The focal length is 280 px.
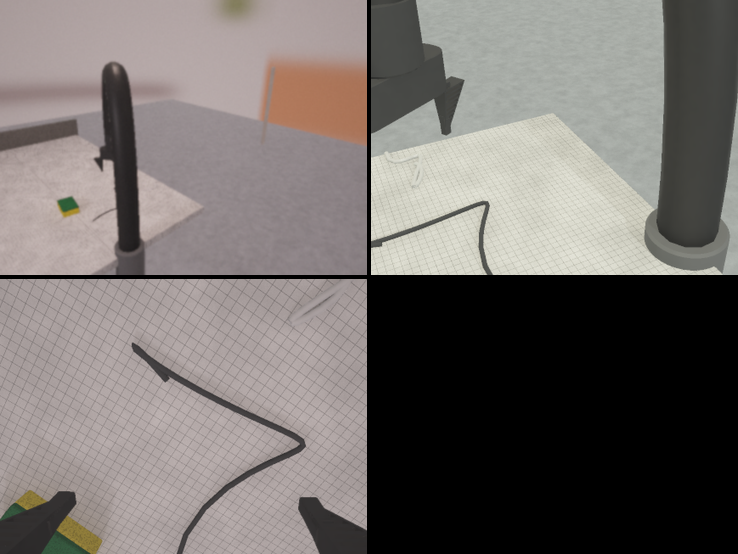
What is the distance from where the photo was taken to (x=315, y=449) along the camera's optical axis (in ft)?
0.796

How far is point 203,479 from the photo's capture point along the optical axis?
259 millimetres

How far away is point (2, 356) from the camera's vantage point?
243 millimetres

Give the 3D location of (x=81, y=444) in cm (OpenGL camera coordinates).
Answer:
(-9.1, -2.6, -25.9)

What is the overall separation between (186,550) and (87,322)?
0.753 feet

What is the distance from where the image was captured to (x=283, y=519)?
264 mm

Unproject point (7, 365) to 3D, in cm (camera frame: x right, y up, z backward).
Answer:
(-14.7, 4.3, -24.5)

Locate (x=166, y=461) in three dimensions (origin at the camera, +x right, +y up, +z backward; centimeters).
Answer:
(-1.6, -4.1, -25.7)

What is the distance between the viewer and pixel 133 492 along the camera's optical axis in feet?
0.879

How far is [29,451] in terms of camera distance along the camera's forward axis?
0.265 metres

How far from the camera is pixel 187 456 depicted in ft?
0.833

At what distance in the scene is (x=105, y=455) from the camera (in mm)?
260

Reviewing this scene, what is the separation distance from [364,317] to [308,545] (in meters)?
0.212

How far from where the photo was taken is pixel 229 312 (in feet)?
0.720
